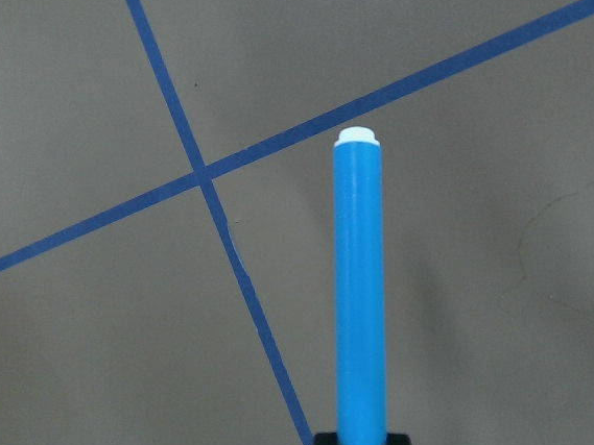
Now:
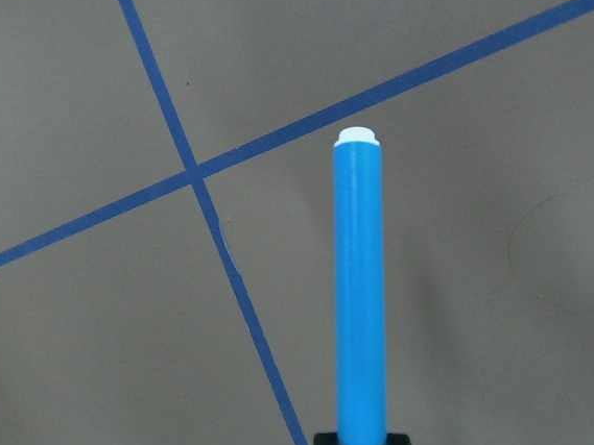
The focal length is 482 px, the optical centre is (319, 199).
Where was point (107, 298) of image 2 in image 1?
[115, 299]
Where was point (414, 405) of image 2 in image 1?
[424, 406]
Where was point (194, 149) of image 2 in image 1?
[202, 150]
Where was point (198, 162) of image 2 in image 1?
[207, 163]
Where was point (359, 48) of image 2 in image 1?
[368, 48]
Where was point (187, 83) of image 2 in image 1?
[195, 84]
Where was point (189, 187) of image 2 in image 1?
[197, 188]
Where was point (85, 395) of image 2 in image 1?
[93, 395]
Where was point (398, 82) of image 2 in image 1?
[407, 83]
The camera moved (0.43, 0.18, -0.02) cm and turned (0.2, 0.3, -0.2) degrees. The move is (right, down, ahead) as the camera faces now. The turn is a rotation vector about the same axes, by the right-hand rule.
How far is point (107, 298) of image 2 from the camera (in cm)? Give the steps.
In image 1: (115, 299)
Lens distortion: small
Corrected for the turn = (115, 299) rotated by (-0.2, -0.3, 0.2) degrees = (112, 300)
Disparity in x = 112 − 107 = 5 px, too small to triangulate
Depth by eye ≈ 36.3 cm
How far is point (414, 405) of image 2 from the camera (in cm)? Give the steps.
In image 1: (424, 406)
Lens distortion: small
Corrected for the turn = (424, 406) rotated by (-0.2, -0.3, 0.2) degrees = (421, 408)
Disparity in x = 421 − 414 = 7 px, too small to triangulate
Depth by eye ≈ 31.2 cm
